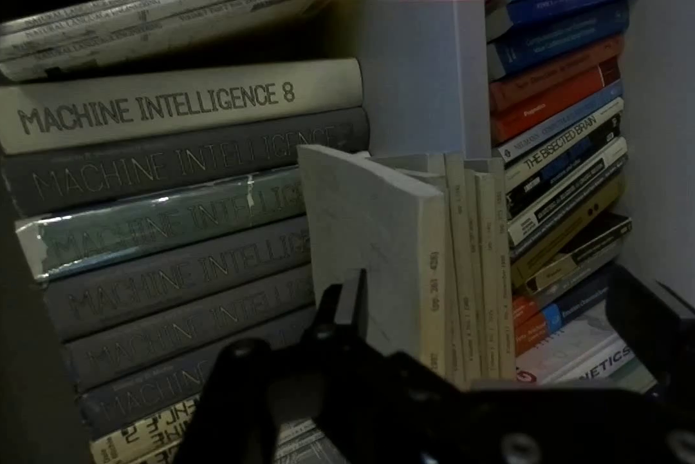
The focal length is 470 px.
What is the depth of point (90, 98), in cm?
30.5
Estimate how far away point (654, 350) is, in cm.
13.7
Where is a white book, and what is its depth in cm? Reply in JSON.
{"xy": [58, 115], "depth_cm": 29.8}
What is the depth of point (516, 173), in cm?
52.5
